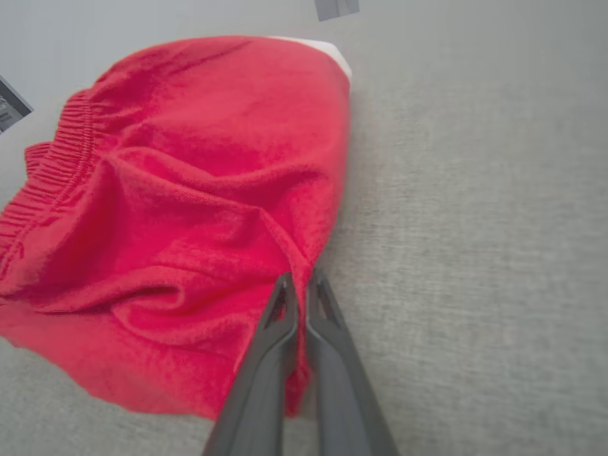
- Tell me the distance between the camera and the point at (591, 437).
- ~70 mm
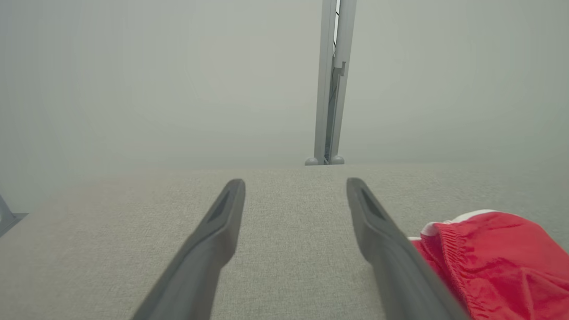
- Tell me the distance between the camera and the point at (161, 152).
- ~685 mm
